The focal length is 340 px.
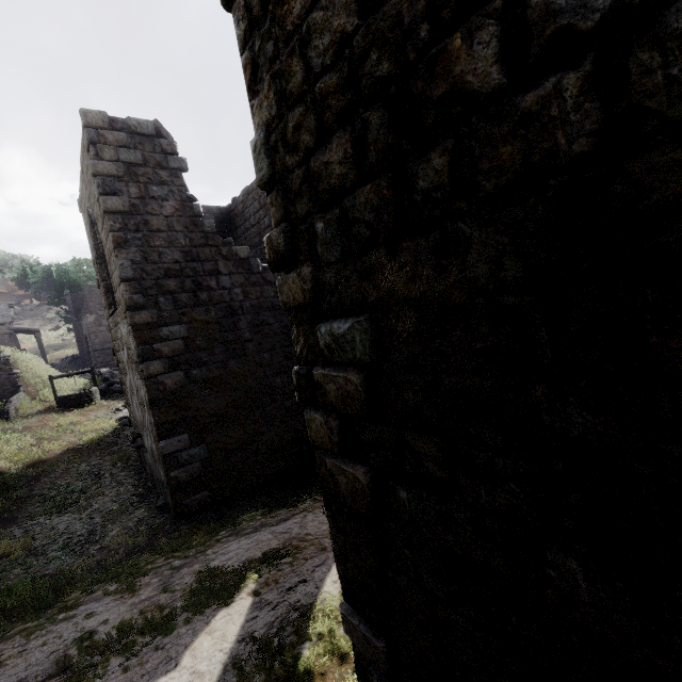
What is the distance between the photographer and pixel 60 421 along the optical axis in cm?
1672

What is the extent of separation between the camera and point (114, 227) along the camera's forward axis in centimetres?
841

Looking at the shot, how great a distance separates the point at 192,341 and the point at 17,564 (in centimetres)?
610

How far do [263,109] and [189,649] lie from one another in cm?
689

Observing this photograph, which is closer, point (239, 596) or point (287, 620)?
point (287, 620)

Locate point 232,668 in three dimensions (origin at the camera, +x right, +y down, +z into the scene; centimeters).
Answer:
(-145, 440, 458)

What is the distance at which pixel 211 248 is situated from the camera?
9844mm

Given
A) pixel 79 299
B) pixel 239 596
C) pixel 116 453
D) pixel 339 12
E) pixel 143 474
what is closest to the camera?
pixel 339 12

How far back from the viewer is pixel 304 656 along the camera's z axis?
473cm

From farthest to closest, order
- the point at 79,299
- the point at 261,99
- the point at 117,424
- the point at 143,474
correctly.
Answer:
the point at 79,299 → the point at 117,424 → the point at 143,474 → the point at 261,99

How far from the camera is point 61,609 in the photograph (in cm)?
592

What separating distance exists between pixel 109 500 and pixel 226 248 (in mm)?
8659

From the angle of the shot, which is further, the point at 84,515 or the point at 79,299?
the point at 79,299

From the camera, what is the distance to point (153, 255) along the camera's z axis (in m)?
8.92

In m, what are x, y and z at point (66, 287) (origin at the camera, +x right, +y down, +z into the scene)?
(-42.75, -8.38, 53.12)

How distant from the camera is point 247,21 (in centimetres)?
291

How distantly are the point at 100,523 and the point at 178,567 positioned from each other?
385cm

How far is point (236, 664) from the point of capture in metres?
4.63

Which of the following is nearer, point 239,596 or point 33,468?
point 239,596

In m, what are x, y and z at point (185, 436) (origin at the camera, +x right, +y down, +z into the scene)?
(-4.16, 2.56, 9.15)

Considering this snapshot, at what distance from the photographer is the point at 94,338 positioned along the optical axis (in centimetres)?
3459

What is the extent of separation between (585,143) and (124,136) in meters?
10.6

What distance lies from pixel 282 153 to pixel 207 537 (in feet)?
27.2
